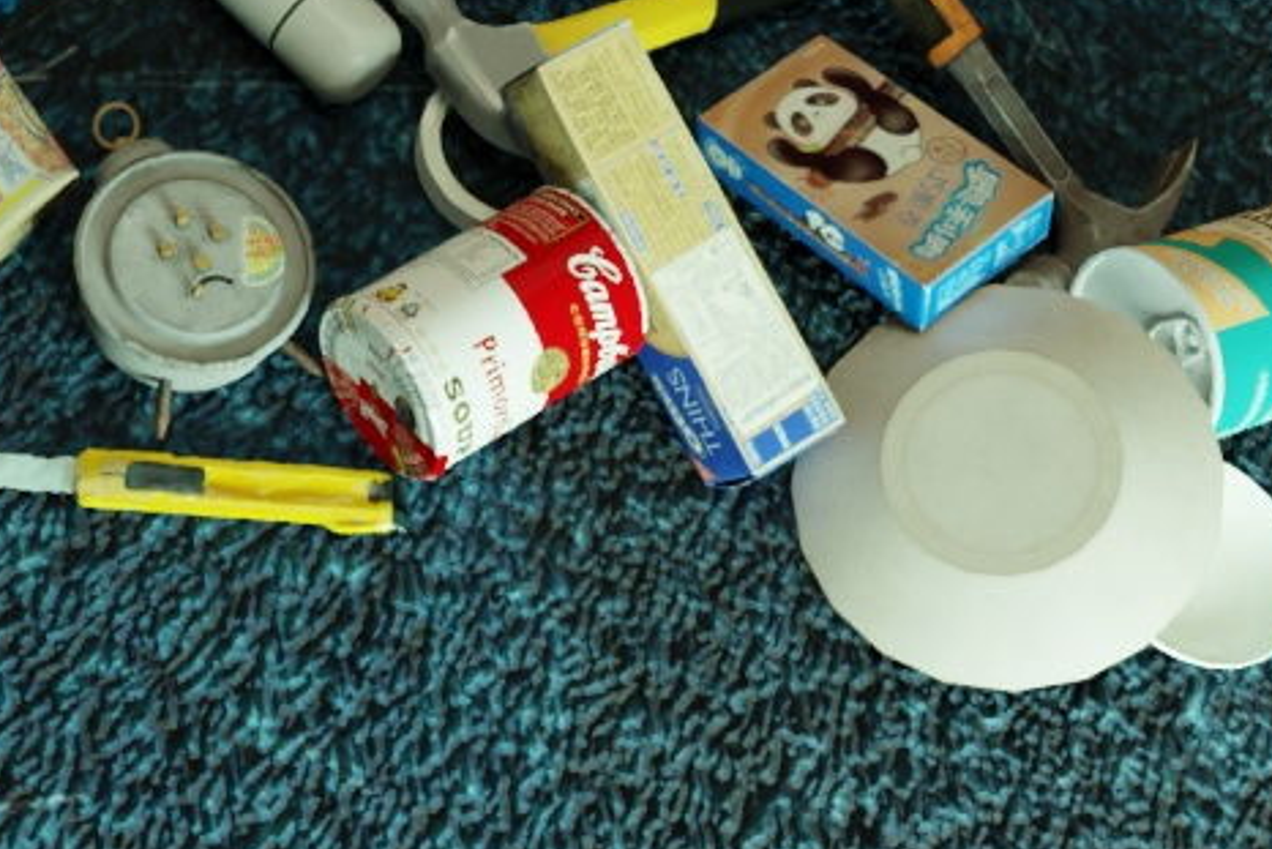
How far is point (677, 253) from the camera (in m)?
1.091
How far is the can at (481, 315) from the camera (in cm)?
109.3
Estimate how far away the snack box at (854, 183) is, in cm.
118.3
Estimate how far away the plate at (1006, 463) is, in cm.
110.7
